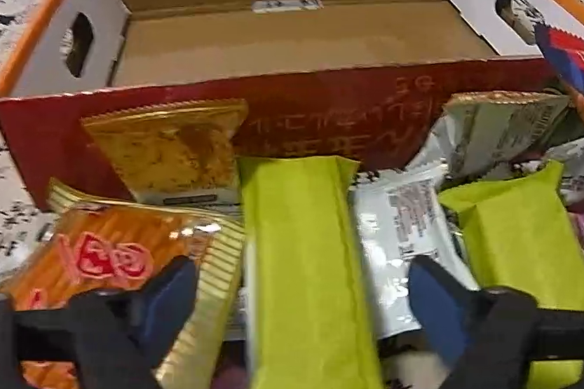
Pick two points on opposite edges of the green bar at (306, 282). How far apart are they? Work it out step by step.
Real span: about 4.2 cm
Endpoints: (245, 285), (366, 281)
Span in the image = sqrt((366 - 245)^2 + (285 - 281)^2) = 121 px
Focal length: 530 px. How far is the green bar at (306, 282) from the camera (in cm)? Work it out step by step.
Distance from the camera = focal length * real span / span in the image = 530 * 4.2 / 121 = 18.4 cm
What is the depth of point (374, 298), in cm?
19.1
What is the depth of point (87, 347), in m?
0.075
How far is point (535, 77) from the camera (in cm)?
23.7
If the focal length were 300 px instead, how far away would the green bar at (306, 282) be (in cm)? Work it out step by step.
Distance from the camera = focal length * real span / span in the image = 300 * 4.2 / 121 = 10.4 cm
